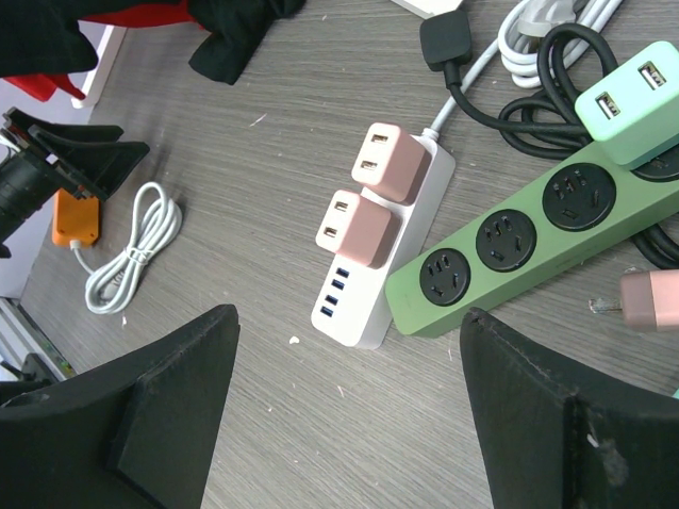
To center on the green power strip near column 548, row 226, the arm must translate right.
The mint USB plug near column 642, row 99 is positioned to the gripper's right.
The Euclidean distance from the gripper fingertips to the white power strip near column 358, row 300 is 0.179 metres.
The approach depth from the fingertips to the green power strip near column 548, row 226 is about 0.090 metres.
